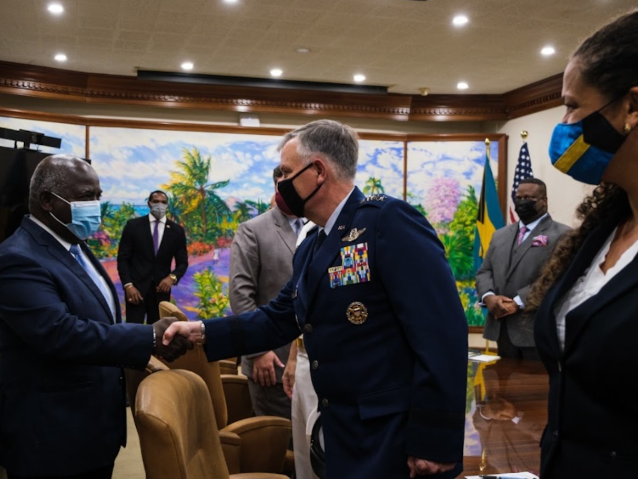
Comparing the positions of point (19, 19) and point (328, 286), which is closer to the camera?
point (328, 286)

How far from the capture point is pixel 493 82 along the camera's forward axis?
863 cm

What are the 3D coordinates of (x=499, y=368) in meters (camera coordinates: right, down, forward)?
(0.90, 0.64, 3.42)

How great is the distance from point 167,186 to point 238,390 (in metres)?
5.17

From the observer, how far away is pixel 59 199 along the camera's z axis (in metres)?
2.16

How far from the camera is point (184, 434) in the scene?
1535 millimetres

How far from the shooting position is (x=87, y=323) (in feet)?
6.49

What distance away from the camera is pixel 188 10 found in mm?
5906

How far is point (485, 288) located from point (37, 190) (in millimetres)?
3185

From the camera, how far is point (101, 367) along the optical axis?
212cm

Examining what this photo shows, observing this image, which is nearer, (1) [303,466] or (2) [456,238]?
(1) [303,466]

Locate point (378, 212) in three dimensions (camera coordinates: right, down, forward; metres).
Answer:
(0.15, -0.07, 1.75)

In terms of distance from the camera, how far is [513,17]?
6058 mm

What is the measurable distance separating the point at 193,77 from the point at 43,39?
6.27 ft

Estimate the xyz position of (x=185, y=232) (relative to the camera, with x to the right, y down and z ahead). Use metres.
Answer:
(-1.64, -0.09, 8.40)

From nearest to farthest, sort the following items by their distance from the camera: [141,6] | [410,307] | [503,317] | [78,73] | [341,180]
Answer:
1. [410,307]
2. [341,180]
3. [503,317]
4. [141,6]
5. [78,73]

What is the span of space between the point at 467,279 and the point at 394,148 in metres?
2.02

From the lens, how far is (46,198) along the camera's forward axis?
217 cm

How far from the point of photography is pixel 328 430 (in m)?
1.74

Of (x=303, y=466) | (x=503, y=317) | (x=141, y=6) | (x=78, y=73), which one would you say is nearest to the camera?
(x=303, y=466)

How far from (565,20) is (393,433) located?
18.1 ft

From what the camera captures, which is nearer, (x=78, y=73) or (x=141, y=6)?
(x=141, y=6)

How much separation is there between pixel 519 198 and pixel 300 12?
2578 millimetres
